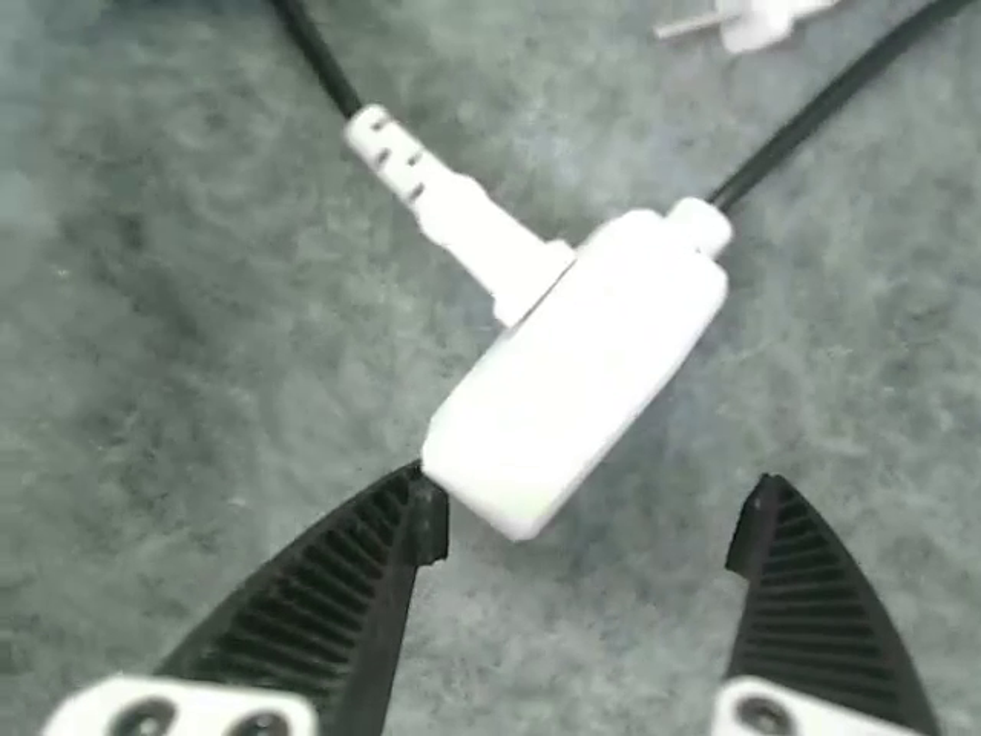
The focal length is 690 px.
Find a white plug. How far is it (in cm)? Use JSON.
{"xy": [462, 215], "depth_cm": 10.3}
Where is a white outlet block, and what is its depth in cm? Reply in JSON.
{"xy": [575, 376], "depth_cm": 10.4}
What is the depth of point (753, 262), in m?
0.12
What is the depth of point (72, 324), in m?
0.12
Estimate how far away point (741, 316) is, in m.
0.12
